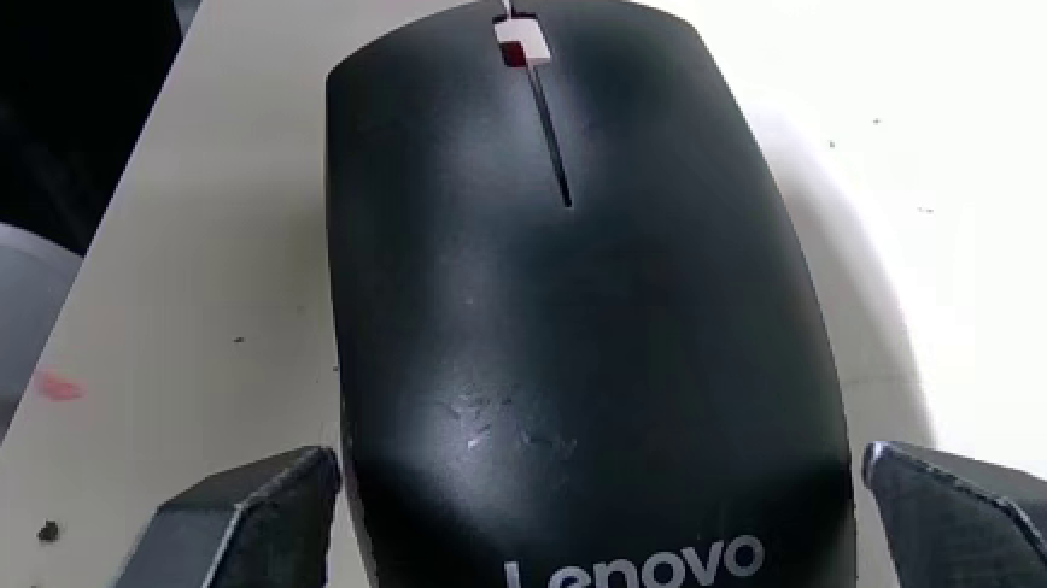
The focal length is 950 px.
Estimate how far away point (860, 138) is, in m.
0.17
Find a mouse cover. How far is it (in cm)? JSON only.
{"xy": [587, 389], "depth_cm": 10.2}
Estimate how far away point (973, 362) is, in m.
0.14
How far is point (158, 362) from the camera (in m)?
0.15
